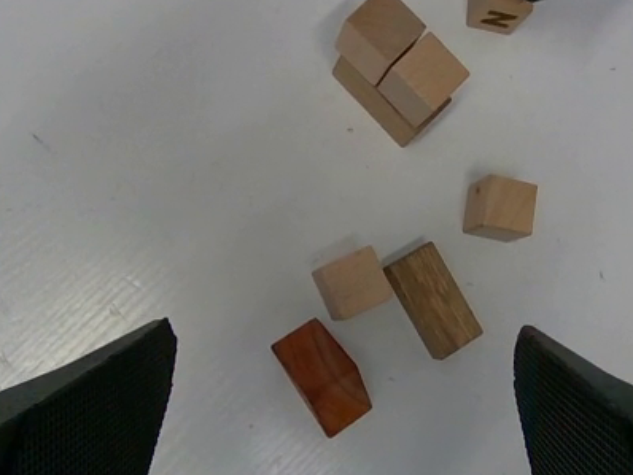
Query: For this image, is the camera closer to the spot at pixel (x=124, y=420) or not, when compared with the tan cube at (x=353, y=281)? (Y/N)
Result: Y.
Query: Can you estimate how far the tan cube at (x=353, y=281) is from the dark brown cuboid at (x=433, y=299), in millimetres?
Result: Around 51 millimetres.
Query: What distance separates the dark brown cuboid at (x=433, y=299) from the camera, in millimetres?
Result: Around 338 millimetres.
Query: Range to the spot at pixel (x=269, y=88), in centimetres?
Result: Around 35.4 centimetres.
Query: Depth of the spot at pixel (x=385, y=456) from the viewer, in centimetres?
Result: Around 33.6 centimetres.
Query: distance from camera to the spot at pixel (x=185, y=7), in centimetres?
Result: Around 35.3 centimetres.
